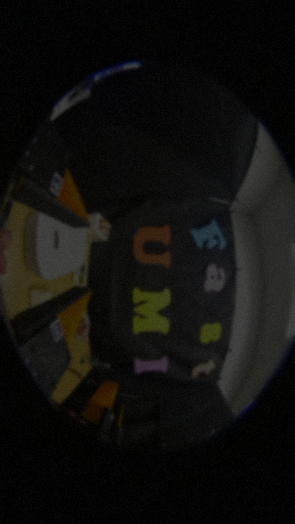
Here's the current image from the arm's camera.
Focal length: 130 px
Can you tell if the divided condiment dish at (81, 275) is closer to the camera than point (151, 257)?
Yes.
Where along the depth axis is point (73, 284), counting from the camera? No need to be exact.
0.63 m.
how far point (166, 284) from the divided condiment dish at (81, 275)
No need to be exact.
0.66 m.
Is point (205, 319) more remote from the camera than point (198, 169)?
Yes.
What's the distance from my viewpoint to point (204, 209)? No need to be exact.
0.94 m.
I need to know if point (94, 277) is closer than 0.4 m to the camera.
No.
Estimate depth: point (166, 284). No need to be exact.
0.91 m.
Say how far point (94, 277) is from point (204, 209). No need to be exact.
1.14 m.
